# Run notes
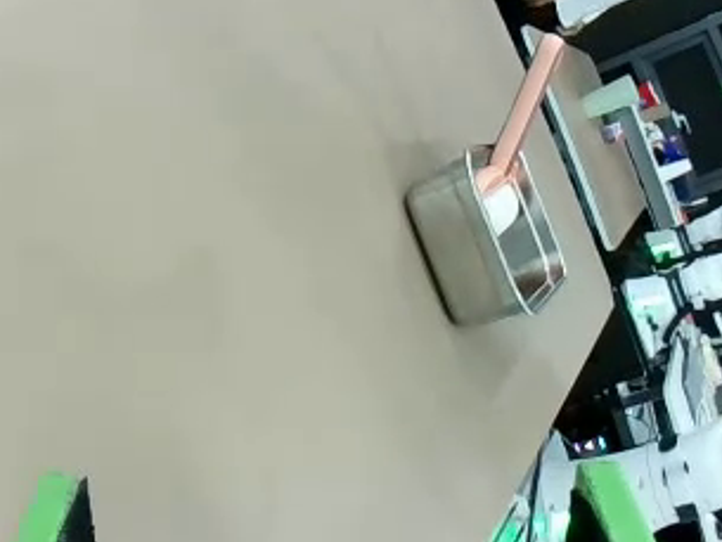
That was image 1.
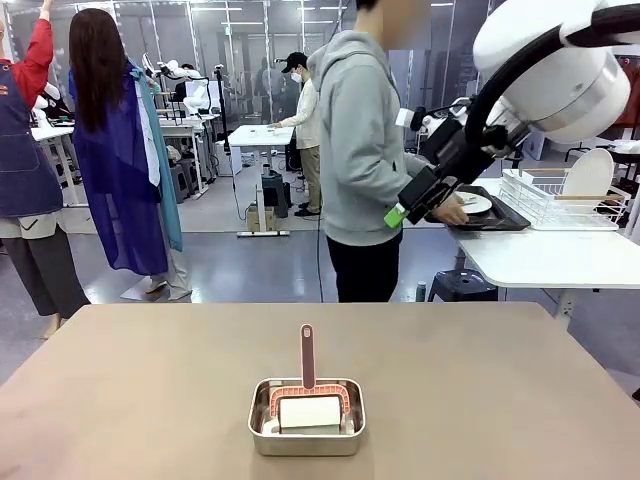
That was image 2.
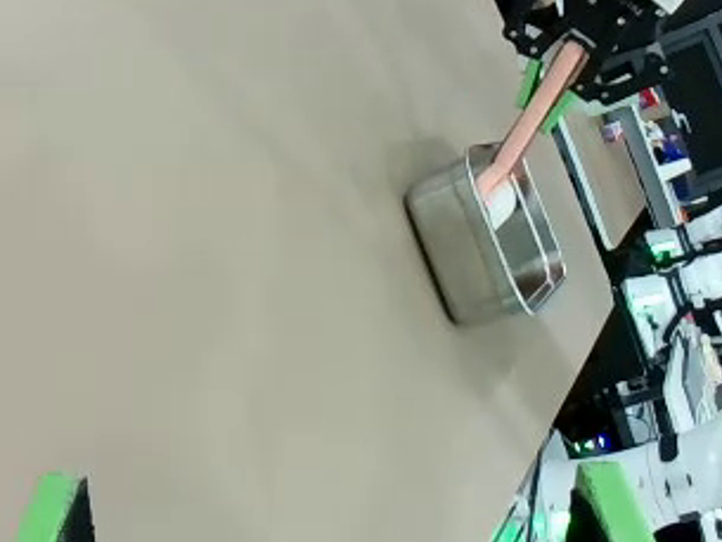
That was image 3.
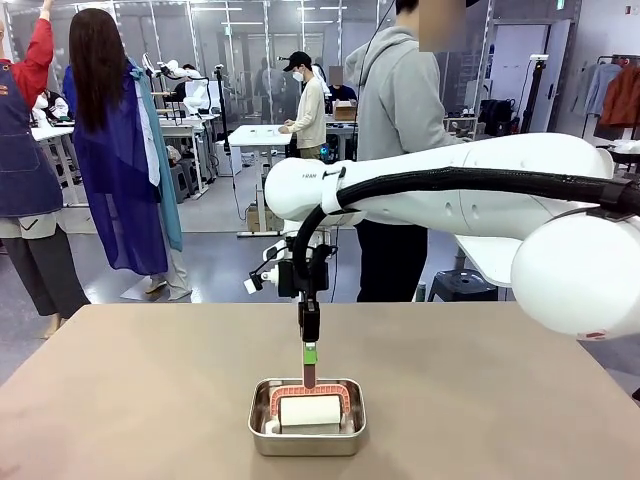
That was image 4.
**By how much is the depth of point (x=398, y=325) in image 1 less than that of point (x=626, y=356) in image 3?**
155.5 centimeters

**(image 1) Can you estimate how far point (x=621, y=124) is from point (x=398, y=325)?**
266.8 centimeters

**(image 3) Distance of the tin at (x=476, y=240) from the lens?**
57.1 centimeters

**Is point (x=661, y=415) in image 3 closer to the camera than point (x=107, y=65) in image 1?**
No

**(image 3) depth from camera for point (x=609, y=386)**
217.8 centimeters

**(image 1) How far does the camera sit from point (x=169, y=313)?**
34.2 centimeters

